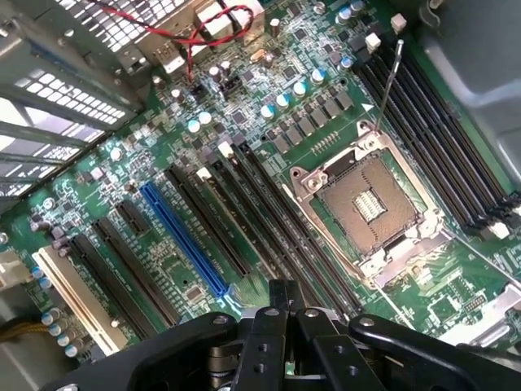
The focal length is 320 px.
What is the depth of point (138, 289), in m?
0.22
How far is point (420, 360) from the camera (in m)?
0.09
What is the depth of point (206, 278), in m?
0.21
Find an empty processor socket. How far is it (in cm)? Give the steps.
Location: (368, 204)
Edges: (345, 172), (393, 239)
Apparent span = sqrt((393 - 345)**2 + (239 - 172)**2) = 82 px
Actual span ~ 5.8 cm
Distance = focal length * actual span / apparent span = 320 * 5.8 / 82 = 22.6 cm
